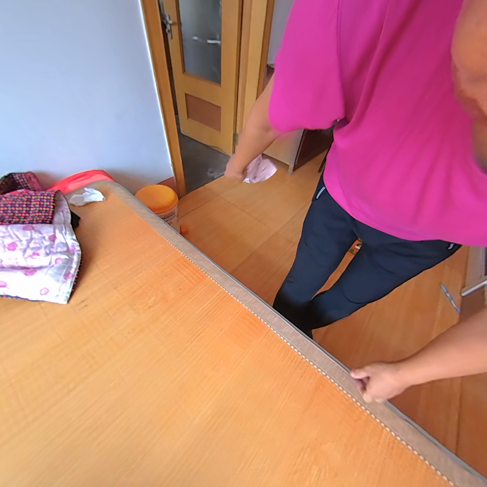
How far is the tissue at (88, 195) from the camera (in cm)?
91.4
